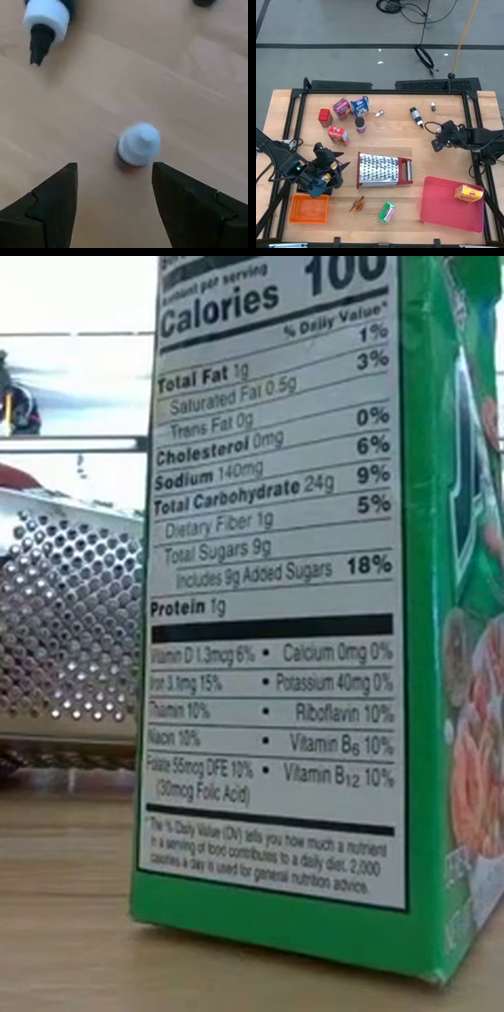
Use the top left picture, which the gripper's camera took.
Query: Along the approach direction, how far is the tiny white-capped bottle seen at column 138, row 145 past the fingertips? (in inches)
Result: 0.6 in
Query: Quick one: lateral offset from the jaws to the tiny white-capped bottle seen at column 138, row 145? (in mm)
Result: right 14 mm
